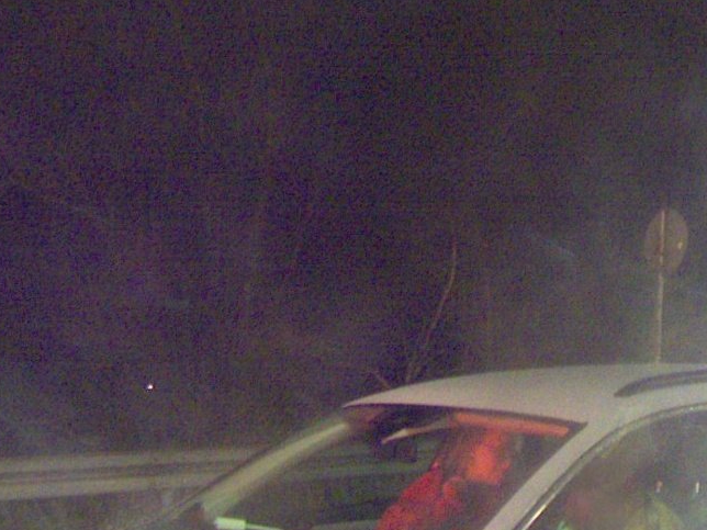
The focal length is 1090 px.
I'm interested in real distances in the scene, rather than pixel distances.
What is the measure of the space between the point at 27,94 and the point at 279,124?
3.78 metres

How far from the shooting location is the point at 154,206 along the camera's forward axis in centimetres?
1867

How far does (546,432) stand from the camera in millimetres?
2928

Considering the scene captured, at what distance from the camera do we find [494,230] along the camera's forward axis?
16.5 m

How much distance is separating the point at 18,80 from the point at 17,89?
0.24 meters

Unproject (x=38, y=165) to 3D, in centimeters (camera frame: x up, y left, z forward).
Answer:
(133, 439, 1643)

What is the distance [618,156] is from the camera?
2352 centimetres

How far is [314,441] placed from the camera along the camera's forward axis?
363 centimetres

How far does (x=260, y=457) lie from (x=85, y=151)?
12039 millimetres

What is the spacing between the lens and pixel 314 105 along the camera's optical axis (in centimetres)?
1722

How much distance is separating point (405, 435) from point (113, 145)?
14.9 metres

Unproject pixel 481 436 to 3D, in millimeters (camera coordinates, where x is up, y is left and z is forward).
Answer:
(-458, -359, 2976)

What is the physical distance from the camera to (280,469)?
143 inches

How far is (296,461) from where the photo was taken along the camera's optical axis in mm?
3587

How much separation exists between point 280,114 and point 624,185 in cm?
915

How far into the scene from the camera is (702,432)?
293 centimetres

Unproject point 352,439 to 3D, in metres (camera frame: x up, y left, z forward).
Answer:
(-0.53, -0.01, 3.40)
